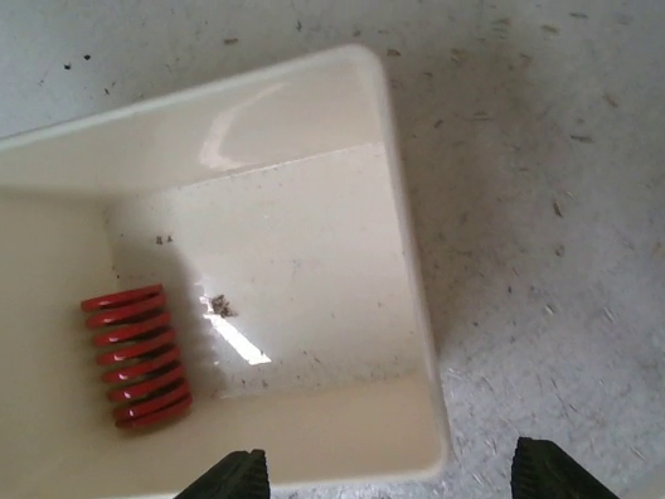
depth of the large red coil spring at pixel (151, 390)
(Unit: metres) Answer in a sentence.
Answer: The scene depth at the large red coil spring at pixel (151, 390) is 0.186 m.
In this picture, the large red coil spring at pixel (151, 390) is left of the gripper or right? Answer in a sentence.
Answer: To reach the large red coil spring at pixel (151, 390), the hand has to go left.
